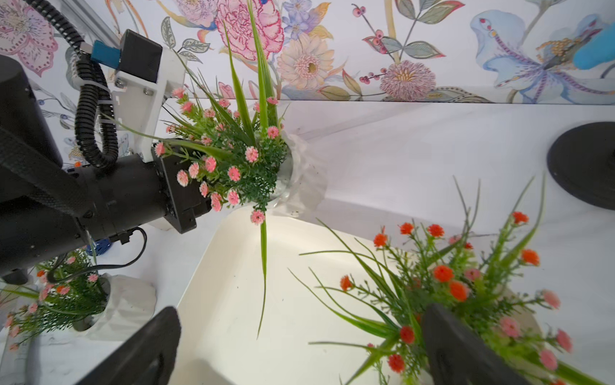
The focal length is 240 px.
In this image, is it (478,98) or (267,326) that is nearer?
(267,326)

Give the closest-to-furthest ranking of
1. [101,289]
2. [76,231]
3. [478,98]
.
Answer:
[76,231], [101,289], [478,98]

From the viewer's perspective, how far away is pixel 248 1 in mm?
409

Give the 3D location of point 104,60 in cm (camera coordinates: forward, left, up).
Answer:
(17.0, 15.0, 9.0)

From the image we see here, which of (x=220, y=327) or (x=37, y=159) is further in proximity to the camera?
(x=220, y=327)

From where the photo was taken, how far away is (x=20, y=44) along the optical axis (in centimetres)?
47.9

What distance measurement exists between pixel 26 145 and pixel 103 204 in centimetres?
6.6

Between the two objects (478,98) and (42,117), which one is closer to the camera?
(42,117)

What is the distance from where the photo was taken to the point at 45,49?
1.684ft

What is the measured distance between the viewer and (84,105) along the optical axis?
0.158m

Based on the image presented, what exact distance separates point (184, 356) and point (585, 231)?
0.517 meters

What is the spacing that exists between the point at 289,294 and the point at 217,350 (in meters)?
0.129

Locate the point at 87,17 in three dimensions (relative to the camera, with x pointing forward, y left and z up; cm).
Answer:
(55.6, 53.6, 39.7)

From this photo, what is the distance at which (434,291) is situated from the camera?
0.509ft

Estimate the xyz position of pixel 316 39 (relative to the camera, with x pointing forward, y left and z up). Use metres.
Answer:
(0.424, -0.015, 0.252)

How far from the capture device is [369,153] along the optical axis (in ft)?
1.394

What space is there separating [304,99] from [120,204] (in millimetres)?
462

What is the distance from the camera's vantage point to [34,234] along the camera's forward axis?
0.143m

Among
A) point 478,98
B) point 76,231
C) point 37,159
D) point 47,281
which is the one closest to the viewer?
point 37,159

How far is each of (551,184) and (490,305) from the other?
0.859ft

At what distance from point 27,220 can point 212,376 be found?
0.298 meters

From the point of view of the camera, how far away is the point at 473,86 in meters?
0.399

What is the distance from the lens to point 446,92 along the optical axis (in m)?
0.423
